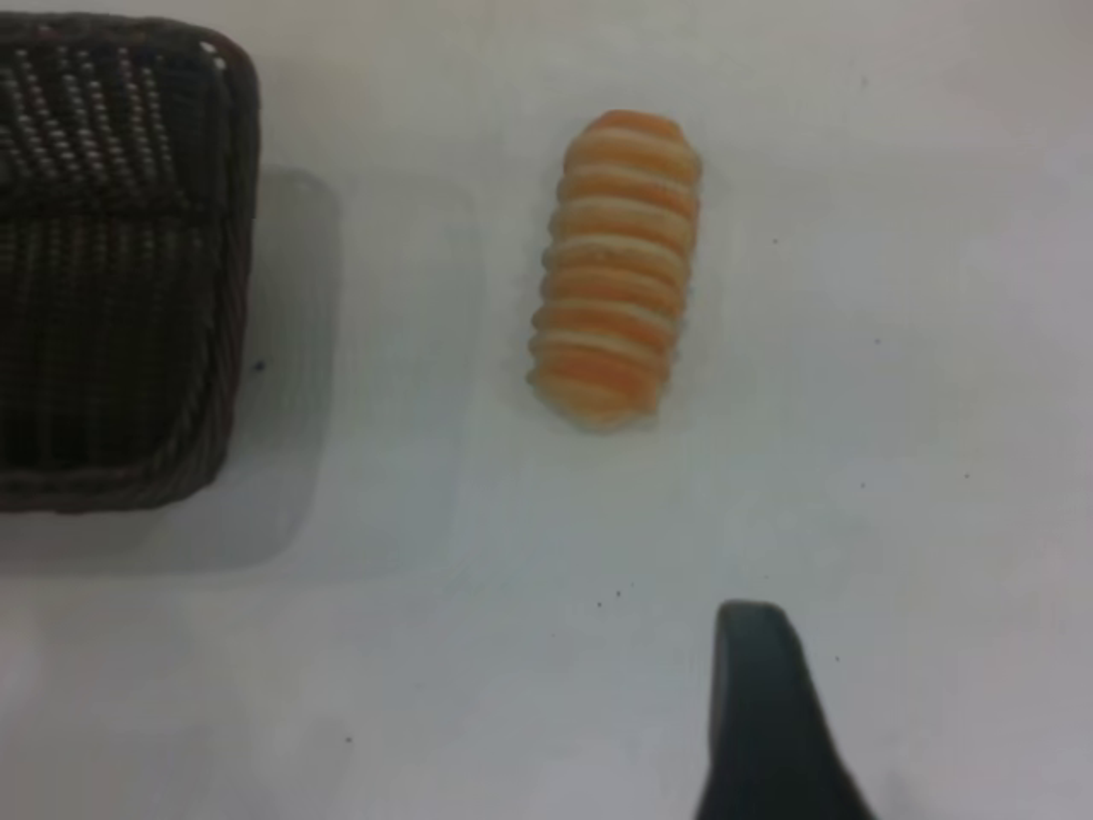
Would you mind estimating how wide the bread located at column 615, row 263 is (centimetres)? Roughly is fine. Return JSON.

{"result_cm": 6}

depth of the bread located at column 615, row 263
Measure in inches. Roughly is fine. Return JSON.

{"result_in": 17}

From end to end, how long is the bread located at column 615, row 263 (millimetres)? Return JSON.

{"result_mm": 144}

